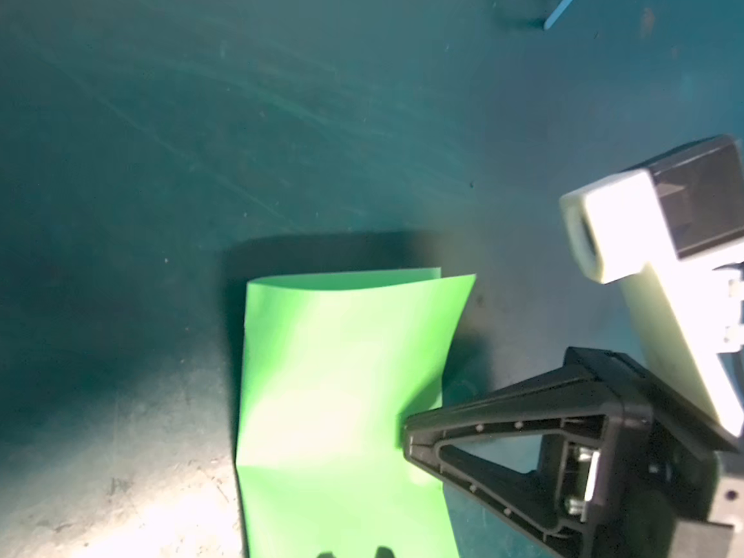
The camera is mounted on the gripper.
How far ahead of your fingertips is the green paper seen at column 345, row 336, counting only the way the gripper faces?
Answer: Approx. 7.9 centimetres.
